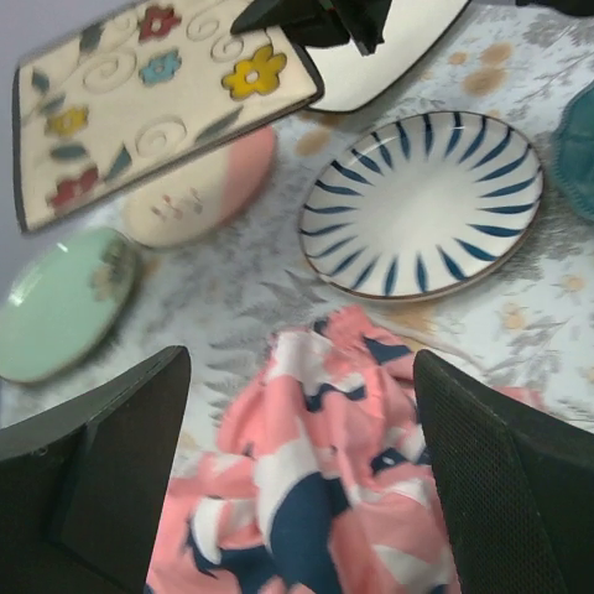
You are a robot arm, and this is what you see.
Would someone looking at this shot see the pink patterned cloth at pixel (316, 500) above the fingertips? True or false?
False
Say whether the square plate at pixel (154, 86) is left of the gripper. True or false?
True
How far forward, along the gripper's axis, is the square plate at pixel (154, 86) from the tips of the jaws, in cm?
Around 24.3 centimeters
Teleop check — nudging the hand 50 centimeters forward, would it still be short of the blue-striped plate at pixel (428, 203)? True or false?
False
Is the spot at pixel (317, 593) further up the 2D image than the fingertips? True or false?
False
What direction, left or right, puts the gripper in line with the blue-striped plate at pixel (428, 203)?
Right
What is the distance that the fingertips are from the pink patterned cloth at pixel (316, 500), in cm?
Around 10.5 centimeters
